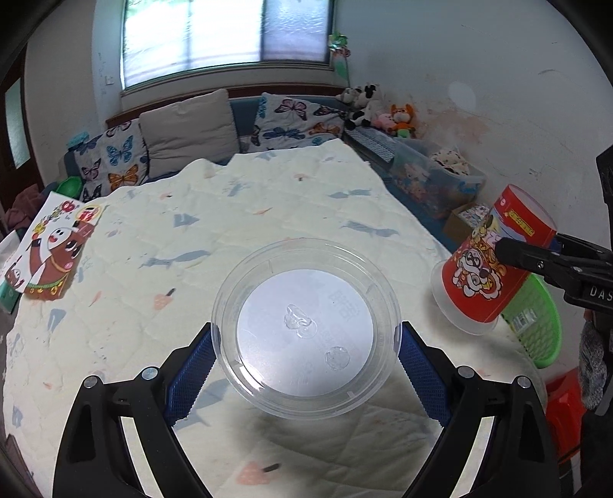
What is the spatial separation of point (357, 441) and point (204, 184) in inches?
18.78

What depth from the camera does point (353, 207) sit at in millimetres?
387

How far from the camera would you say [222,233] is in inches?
12.73

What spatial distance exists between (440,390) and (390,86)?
1764 millimetres

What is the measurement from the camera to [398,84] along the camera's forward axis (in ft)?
3.754

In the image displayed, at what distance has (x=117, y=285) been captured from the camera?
0.245 m

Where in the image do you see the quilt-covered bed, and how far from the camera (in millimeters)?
(268,215), 358 millimeters

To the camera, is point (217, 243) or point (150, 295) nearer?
point (150, 295)

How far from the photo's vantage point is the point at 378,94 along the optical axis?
1254 millimetres

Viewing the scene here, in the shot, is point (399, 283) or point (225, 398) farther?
point (399, 283)

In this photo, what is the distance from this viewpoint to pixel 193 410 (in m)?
0.159

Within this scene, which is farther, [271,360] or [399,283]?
[399,283]

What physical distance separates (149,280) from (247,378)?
0.751 feet

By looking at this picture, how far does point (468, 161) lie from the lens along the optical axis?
901mm

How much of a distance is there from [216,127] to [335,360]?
149.1 centimetres

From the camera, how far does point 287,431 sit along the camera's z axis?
0.156 meters

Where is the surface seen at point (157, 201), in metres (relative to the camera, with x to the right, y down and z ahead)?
(-0.287, -0.115, 0.382)

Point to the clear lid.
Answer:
[307, 326]

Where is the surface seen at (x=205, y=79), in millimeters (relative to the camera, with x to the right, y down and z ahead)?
(-895, -1612, 1499)
